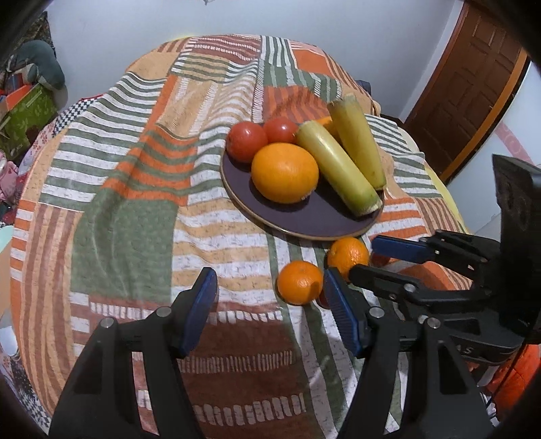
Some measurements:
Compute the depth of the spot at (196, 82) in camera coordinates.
32.7 cm
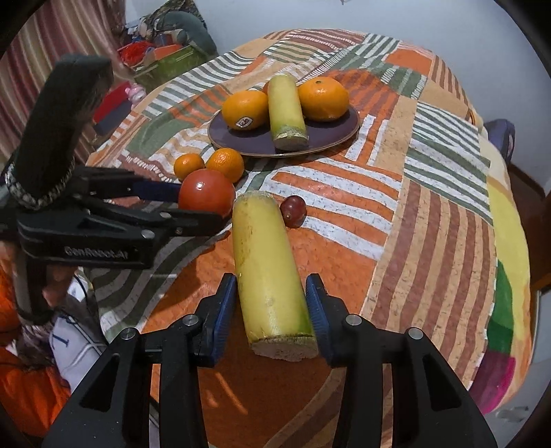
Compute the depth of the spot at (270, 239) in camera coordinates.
11.9 cm
